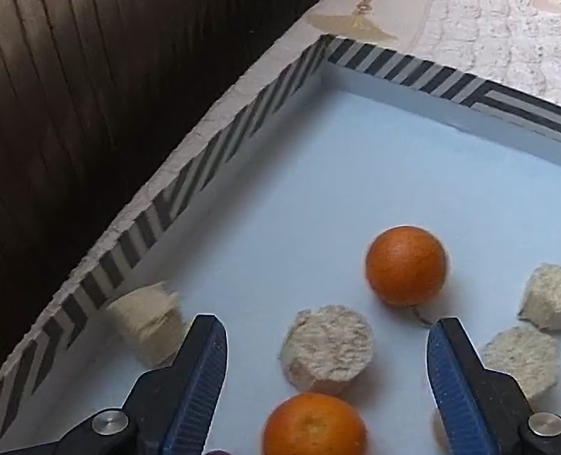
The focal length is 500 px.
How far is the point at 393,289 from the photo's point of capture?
180mm

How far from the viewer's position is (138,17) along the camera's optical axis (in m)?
0.36

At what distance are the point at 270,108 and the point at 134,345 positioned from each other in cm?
13.7

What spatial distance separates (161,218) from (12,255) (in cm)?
17.8

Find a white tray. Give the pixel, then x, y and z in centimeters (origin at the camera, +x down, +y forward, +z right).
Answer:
[492,170], at (-3.0, 24.5, 11.2)

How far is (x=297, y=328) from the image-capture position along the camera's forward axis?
170 mm

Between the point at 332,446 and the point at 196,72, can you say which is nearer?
the point at 332,446

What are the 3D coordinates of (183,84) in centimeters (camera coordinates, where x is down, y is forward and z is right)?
(-13.7, 45.8, -9.5)

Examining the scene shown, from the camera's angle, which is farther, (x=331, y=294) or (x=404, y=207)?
(x=404, y=207)

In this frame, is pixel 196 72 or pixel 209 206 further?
pixel 196 72

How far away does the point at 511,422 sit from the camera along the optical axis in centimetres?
7.6

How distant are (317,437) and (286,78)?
18.1cm

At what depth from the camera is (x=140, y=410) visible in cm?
8.6

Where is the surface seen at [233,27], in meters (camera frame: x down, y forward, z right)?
(-0.217, 0.510, -0.055)

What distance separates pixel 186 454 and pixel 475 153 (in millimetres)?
227

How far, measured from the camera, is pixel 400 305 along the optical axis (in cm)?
18.5

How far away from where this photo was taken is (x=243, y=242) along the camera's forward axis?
8.73 inches

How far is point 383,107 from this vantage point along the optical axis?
28.1 cm
